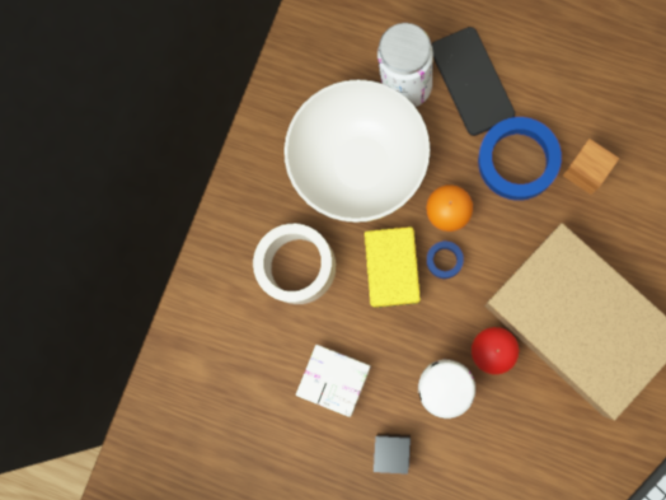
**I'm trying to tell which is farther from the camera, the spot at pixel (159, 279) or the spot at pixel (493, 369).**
The spot at pixel (159, 279)

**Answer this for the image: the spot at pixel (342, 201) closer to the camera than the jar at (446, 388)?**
No

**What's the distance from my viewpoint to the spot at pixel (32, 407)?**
110.4 cm

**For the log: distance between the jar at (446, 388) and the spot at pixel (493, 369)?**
11.4 cm

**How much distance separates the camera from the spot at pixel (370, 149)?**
96.8 cm

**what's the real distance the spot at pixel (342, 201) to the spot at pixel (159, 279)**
56.8 cm

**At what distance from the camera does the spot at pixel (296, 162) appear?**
94.3 cm

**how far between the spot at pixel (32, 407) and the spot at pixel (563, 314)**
79.0 cm

